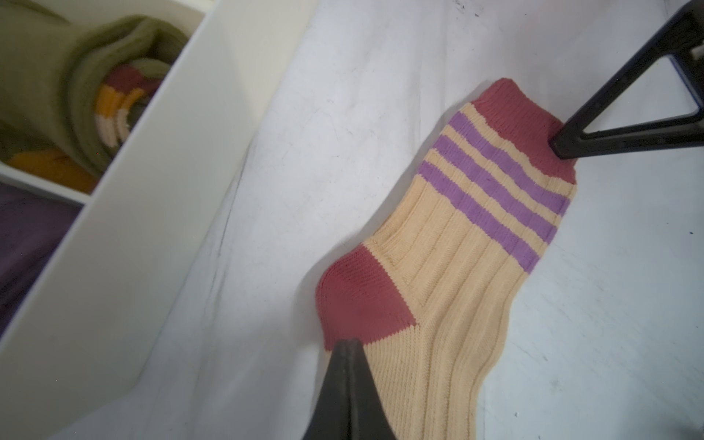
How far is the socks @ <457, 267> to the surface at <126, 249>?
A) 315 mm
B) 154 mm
B)
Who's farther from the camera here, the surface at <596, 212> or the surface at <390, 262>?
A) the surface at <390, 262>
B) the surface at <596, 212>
B)
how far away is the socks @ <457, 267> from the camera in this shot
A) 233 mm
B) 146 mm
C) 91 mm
B)
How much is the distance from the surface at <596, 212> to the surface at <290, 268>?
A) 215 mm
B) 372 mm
A)
